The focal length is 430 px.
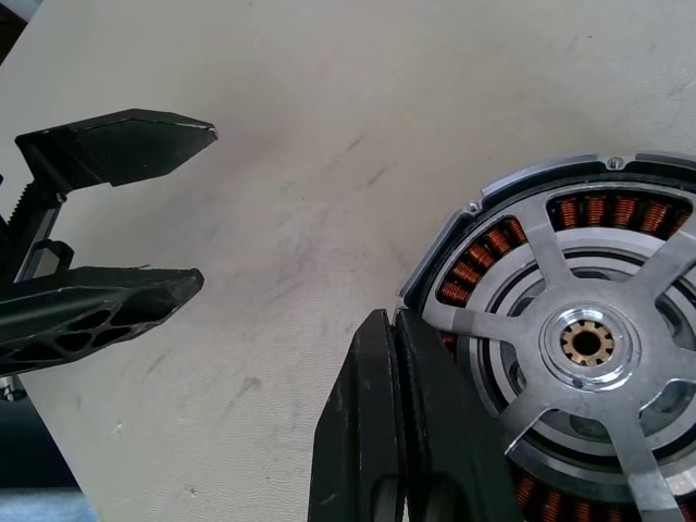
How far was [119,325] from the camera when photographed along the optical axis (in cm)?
10.9

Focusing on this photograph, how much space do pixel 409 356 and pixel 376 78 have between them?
144 millimetres

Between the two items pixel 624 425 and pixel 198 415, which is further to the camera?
pixel 198 415

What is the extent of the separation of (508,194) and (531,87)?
3.04 inches

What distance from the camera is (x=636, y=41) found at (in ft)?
0.459

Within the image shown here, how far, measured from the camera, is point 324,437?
2.61 inches

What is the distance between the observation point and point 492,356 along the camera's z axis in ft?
0.287

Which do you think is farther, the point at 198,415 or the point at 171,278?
the point at 198,415

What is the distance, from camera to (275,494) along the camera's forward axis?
0.475ft

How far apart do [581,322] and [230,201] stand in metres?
0.161

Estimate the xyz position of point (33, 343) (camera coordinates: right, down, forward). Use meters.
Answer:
(-0.075, 0.020, 0.101)

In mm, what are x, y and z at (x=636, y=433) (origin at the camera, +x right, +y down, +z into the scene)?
(51, 30, 73)

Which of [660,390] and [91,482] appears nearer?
[660,390]

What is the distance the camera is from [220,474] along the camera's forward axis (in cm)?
15.8

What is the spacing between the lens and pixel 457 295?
94 millimetres

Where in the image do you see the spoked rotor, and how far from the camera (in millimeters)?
(587,345), 81 millimeters

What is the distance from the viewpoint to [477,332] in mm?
88

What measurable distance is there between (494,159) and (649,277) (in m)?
0.077
